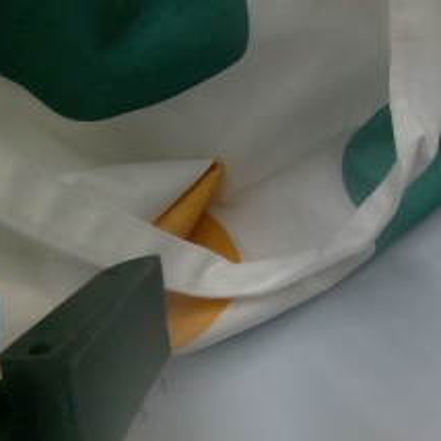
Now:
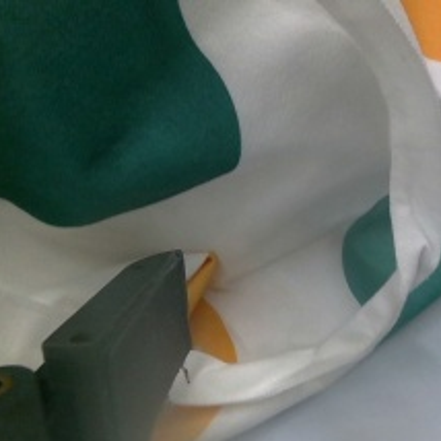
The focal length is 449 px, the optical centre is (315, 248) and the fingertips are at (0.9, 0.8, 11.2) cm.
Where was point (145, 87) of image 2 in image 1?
out of view
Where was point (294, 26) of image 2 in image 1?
out of view
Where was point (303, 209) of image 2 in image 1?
[306, 112]
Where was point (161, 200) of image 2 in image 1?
[171, 95]
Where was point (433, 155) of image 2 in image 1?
[431, 45]
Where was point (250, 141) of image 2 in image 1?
[257, 24]
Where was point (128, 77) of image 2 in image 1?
out of view
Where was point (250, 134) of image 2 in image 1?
[257, 17]
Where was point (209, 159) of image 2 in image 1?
[218, 42]
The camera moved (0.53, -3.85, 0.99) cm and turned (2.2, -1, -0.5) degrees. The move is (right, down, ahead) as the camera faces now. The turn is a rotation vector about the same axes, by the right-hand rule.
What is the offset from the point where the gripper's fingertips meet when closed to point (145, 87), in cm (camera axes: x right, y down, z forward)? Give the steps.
In image 1: out of view, so can't triangulate
Estimated depth ≈ 14.4 cm
Right of the camera = (x − centre x) × depth ÷ focal length = (145 − 315) × 14.4 ÷ 449 = -5.5 cm
Down from the camera = (y − centre y) × depth ÷ focal length = (87 − 248) × 14.4 ÷ 449 = -5.2 cm
Offset = (right, down, depth) − fingertips = (-5.5, -5.2, 14.4) − (0.9, 0.8, 11.2) = (-6.4, -6.0, 3.2) cm
Would closing now pinch that exact spot? no
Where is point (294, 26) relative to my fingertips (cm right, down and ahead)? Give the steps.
In image 1: out of view, so can't triangulate
Estimated depth ≈ 14.7 cm
Right of the camera = (x − centre x) × depth ÷ focal length = (294 − 315) × 14.7 ÷ 449 = -0.7 cm
Down from the camera = (y − centre y) × depth ÷ focal length = (26 − 248) × 14.7 ÷ 449 = -7.3 cm
Offset = (right, down, depth) − fingertips = (-0.7, -7.3, 14.7) − (0.9, 0.8, 11.2) = (-1.6, -8.1, 3.5) cm
Would closing now pinch that exact spot? no
